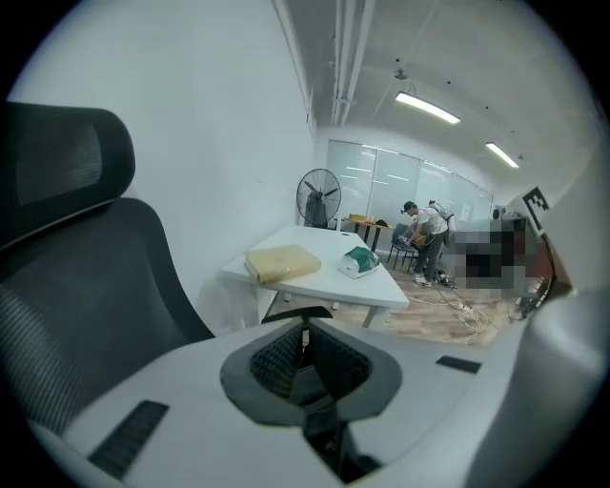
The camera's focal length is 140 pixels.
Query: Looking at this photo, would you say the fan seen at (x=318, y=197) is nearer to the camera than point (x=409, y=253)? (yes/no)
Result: yes
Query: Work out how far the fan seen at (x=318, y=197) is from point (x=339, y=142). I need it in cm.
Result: I'd say 194 cm.
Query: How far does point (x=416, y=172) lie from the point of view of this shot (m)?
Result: Maybe 2.71 m.
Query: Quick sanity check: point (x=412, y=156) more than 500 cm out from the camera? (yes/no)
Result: no
